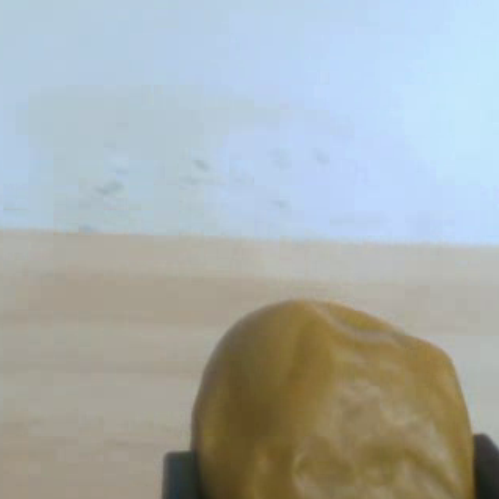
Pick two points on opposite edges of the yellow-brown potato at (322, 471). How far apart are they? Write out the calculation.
Physical size ~ 4.5 cm
Opposite edges: (201, 475), (472, 467)
Size in pixels = sqrt((472 - 201)**2 + (475 - 467)**2) = 271 px
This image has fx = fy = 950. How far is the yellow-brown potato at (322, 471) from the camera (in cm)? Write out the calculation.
Depth = focal length * physical size / size in pixels = 950 * 4.5 / 271 = 15.8 cm
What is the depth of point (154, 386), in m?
0.399
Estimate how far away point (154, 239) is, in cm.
43.4
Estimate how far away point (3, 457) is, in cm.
37.9
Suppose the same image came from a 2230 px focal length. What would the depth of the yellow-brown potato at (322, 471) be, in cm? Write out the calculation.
Depth = focal length * physical size / size in pixels = 2230 * 4.5 / 271 = 37.0 cm
